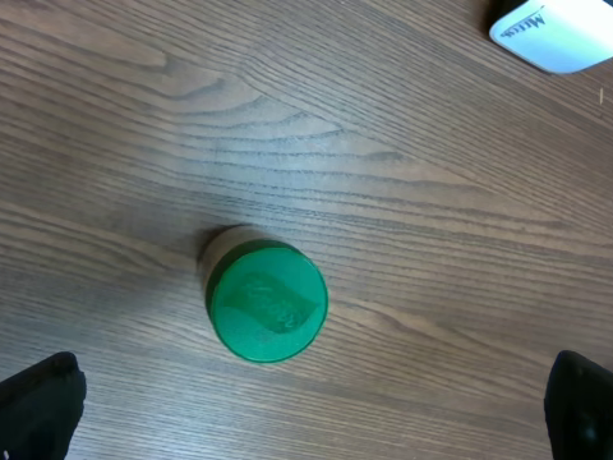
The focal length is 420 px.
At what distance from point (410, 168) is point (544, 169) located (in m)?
0.14

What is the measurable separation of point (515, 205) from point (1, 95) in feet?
1.29

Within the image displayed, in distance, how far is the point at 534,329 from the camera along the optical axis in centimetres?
39.7

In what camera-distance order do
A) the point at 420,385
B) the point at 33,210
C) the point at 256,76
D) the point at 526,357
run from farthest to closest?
the point at 526,357 > the point at 420,385 > the point at 256,76 > the point at 33,210

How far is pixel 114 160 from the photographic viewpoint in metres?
0.27

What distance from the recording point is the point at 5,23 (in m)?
0.24

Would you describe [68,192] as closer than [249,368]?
Yes

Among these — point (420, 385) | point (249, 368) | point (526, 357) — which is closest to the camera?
point (249, 368)

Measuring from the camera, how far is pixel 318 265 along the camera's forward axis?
0.32m

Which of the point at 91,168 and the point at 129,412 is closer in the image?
the point at 91,168

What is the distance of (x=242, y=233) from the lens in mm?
281

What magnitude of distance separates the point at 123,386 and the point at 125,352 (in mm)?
26

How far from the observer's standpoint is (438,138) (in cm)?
33.8

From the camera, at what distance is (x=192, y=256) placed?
0.950 ft

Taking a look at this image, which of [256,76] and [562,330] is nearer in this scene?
[256,76]

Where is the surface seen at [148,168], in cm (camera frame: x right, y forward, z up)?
(-10.6, 27.3, 4.1)

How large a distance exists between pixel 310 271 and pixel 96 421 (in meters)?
0.20

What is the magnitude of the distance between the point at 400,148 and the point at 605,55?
6.35 inches

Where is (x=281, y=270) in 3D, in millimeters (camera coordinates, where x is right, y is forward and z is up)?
(-14, 222, -22)

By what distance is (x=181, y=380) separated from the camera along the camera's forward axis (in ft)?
0.98

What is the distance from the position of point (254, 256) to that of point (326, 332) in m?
0.14

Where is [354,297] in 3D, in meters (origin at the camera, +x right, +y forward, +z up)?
(0.038, 0.334, -0.054)

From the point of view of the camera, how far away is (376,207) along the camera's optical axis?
0.33 metres
